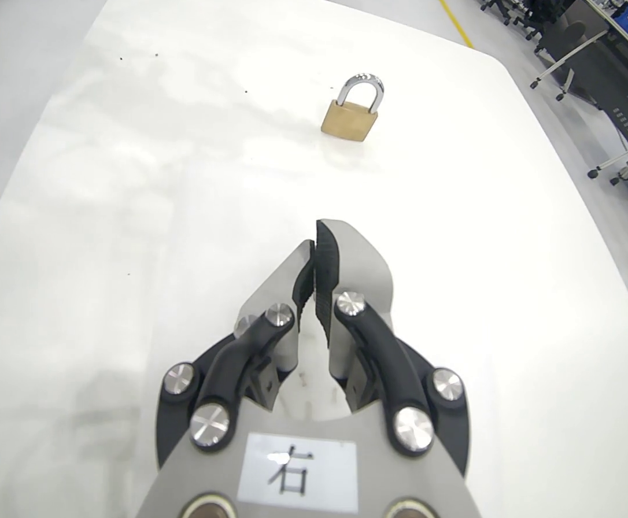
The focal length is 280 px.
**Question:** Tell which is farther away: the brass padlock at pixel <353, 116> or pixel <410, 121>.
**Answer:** Farther: pixel <410, 121>

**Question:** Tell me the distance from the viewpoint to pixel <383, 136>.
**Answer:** 28 centimeters or so.

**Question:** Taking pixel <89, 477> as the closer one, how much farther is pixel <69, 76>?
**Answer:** That's about 8 centimeters.

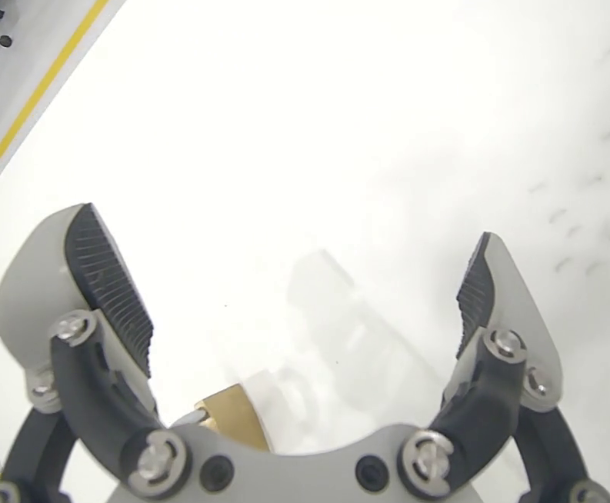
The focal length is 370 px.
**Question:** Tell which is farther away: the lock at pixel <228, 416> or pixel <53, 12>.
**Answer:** Farther: pixel <53, 12>

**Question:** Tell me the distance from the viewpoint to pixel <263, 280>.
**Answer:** 23 centimeters or so.

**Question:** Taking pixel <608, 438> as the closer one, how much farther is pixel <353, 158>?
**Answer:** That's about 5 centimeters.

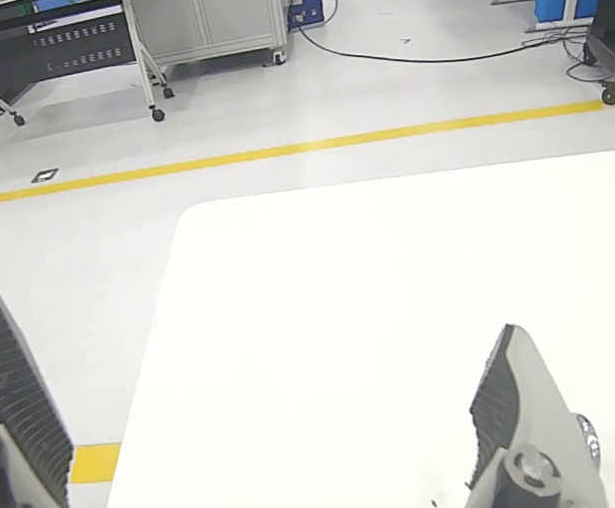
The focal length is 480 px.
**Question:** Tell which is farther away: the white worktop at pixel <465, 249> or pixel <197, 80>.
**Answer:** Farther: pixel <197, 80>

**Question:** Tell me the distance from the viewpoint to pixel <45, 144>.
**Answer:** 267 centimeters or so.

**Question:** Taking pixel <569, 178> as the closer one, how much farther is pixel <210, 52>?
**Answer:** That's about 260 centimeters.

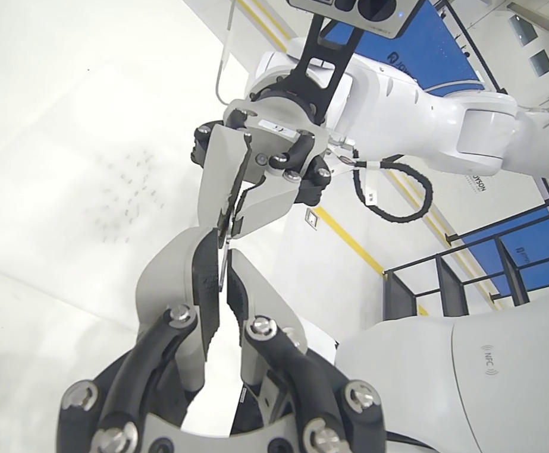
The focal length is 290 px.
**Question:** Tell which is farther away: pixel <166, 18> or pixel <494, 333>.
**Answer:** Farther: pixel <166, 18>

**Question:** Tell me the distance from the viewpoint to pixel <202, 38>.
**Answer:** 57 centimeters or so.

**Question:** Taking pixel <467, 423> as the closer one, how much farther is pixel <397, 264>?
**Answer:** That's about 233 centimeters.

